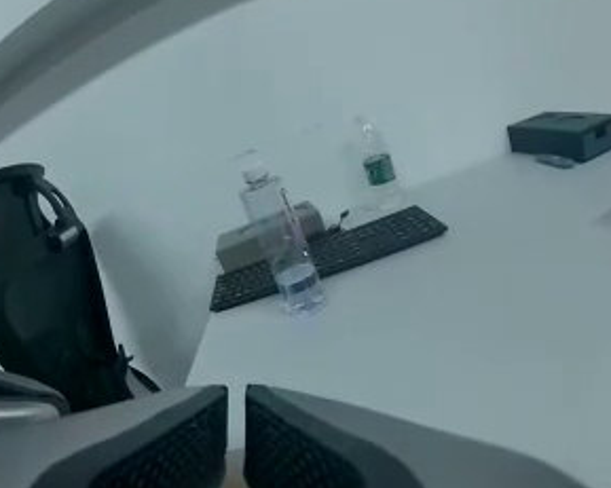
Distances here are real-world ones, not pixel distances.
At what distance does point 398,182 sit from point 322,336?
1.484 ft

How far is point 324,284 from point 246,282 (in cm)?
15.5

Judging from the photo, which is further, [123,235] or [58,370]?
[123,235]

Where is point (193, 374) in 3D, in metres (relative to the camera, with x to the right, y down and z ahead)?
(-0.150, 0.185, 0.406)

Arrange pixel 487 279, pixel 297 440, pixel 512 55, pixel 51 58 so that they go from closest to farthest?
pixel 297 440 → pixel 487 279 → pixel 51 58 → pixel 512 55

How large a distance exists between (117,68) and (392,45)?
2.163ft

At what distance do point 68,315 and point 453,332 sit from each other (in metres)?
0.649

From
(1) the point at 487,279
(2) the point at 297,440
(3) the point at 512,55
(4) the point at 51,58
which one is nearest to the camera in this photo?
(2) the point at 297,440

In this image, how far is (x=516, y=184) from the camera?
61.0 centimetres

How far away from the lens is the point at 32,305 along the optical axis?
15.40 inches

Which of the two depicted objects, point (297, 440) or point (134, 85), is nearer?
point (297, 440)

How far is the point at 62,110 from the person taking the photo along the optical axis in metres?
0.632

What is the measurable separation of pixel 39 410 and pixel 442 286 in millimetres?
442

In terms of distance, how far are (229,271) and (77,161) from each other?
0.515m

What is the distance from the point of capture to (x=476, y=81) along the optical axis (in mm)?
722

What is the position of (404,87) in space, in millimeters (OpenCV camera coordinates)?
(245, -366, 714)

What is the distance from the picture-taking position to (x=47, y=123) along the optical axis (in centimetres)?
63.6

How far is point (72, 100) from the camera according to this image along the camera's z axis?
0.627m

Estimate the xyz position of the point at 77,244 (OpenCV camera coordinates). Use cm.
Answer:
(-51.8, 0.3, 61.1)

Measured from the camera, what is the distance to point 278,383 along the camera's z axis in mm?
360

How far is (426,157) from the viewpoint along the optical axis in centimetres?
77.9

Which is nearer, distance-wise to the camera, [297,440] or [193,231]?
[297,440]

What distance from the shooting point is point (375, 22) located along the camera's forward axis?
65.2 centimetres
